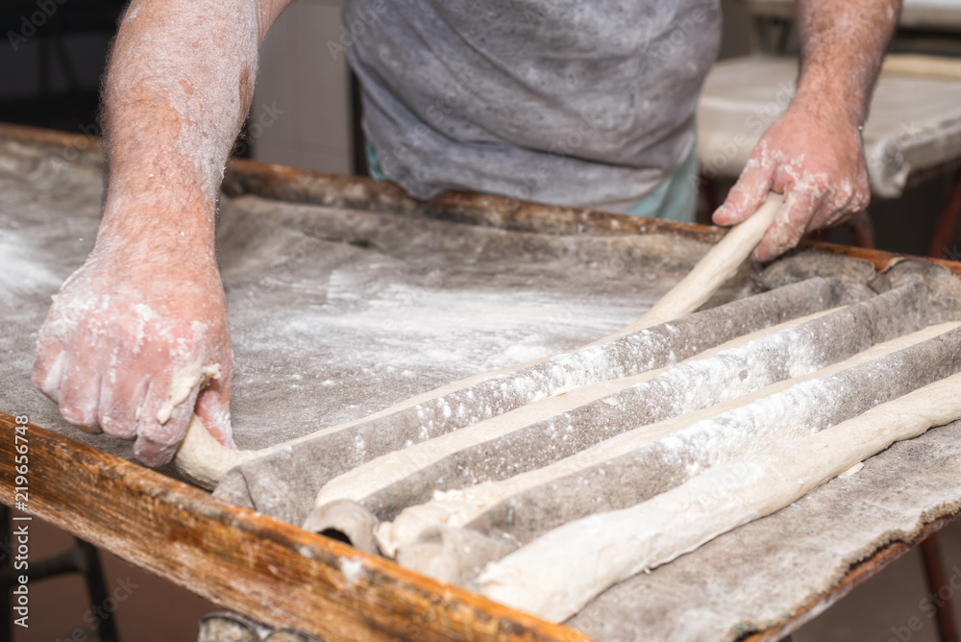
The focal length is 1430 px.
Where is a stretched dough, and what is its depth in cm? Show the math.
Position in the image: (674, 305)
Endpoints: (184, 473), (779, 204)
Size in pixels = sqrt((779 - 184)^2 + (473 - 204)^2) = 653 px
Actual size: about 43.0 cm
Distance = focal length * actual size / size in pixels = 1430 * 43.0 / 653 = 94.2 cm
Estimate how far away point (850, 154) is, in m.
1.01
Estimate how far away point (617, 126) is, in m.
1.20
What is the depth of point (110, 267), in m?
0.74
